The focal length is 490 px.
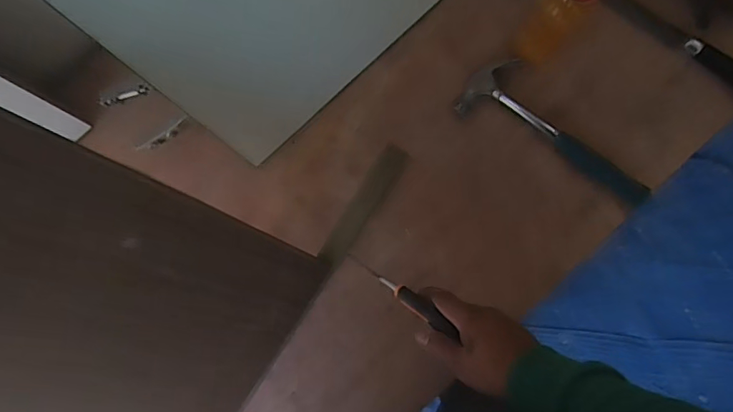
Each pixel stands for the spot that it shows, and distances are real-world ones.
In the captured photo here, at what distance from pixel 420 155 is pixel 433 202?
0.061 m

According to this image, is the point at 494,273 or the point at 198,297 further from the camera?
the point at 494,273

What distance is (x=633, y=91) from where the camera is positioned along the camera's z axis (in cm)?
60.1

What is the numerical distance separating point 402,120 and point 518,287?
0.798 feet

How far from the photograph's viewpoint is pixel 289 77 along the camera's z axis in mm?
600

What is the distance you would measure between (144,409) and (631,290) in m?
1.080

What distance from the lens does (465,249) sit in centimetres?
59.7

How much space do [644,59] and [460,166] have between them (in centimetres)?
25.9

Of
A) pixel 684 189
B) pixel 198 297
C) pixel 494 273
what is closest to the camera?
pixel 198 297

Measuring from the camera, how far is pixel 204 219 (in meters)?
0.447

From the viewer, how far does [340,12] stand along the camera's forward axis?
571 millimetres

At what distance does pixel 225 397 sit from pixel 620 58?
2.058ft

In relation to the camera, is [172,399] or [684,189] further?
[684,189]

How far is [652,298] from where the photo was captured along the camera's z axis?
116.2cm

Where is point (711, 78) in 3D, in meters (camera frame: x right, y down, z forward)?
(0.415, -0.154, 0.597)

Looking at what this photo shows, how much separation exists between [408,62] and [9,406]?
1.724 ft

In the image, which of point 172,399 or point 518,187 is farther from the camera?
point 518,187

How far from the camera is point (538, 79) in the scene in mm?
602

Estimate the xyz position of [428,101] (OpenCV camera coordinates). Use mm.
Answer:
(76, -129, 607)

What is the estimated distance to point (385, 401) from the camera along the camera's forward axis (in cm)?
59.8

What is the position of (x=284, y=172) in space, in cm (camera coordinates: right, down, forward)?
(-10.4, -4.3, 62.1)

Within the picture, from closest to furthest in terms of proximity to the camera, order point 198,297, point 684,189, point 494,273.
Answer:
point 198,297 < point 494,273 < point 684,189

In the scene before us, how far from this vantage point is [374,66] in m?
0.612
